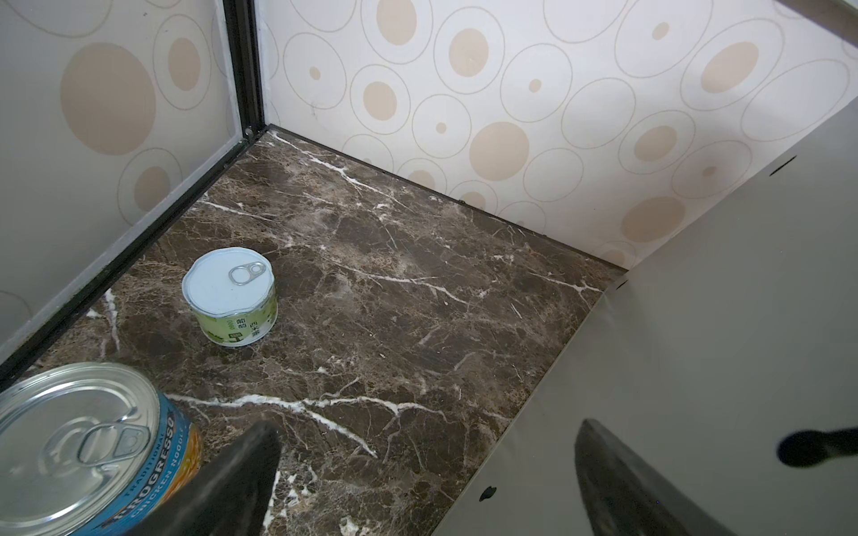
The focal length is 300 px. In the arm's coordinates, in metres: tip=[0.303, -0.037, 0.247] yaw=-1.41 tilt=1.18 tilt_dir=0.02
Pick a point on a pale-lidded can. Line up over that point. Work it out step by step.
Pale-lidded can: at (228, 283)
Going straight down, the gripper lands at: (332, 503)
Gap right in the image ≈ -0.132 m
Gap up in the image ≈ 0.154 m
Image right, in the arm's axes = (cos(yaw), sin(yaw)) = (cos(-1.41), sin(-1.41)) = (0.160, -0.987)
Image up, in the arm's axes = (-sin(yaw), cos(yaw)) = (0.987, 0.160)
Move = gap right · image right + gap up · image up = -0.132 · (0.160, -0.987) + 0.154 · (0.987, 0.160) = (0.131, 0.155) m
New position = tip + move = (0.303, -0.037) + (0.131, 0.155) = (0.434, 0.118) m
Distance to move = √(0.131² + 0.155²) = 0.203 m
Lined up before the move (within 0.02 m)? 0.203 ≥ 0.02, so no
